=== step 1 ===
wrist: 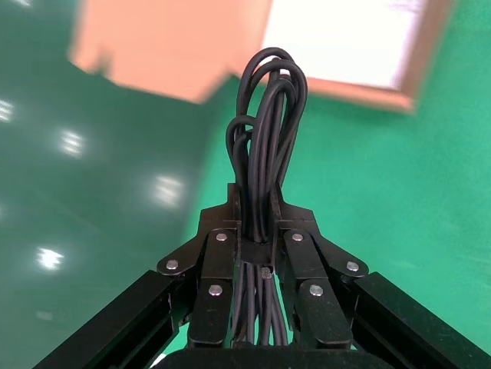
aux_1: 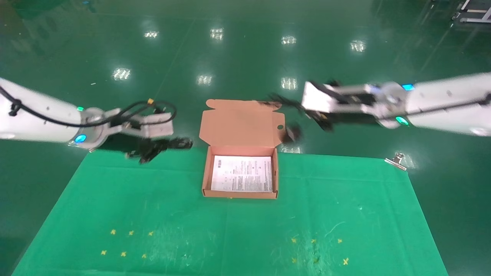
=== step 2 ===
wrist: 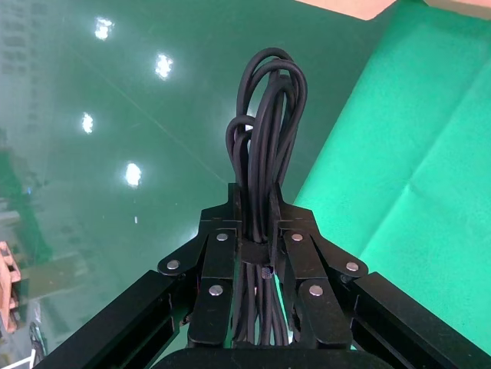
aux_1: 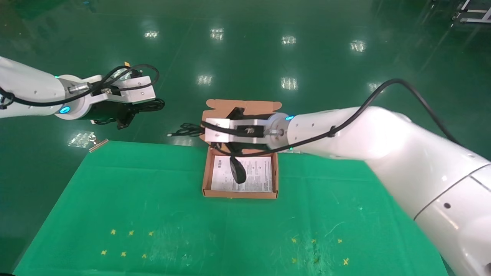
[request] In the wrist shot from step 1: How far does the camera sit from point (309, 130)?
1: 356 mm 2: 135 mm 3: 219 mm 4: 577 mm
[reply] 1
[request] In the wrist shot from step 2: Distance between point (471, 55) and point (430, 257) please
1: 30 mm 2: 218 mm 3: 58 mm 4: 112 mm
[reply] 2
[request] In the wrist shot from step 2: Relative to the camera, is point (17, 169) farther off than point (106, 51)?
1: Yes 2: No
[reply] 1
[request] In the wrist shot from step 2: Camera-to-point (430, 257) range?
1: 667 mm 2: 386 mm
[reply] 2
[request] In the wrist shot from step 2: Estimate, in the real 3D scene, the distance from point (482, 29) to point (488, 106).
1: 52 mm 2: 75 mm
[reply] 2
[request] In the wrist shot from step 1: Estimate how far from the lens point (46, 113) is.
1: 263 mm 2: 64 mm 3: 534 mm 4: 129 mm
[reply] 3
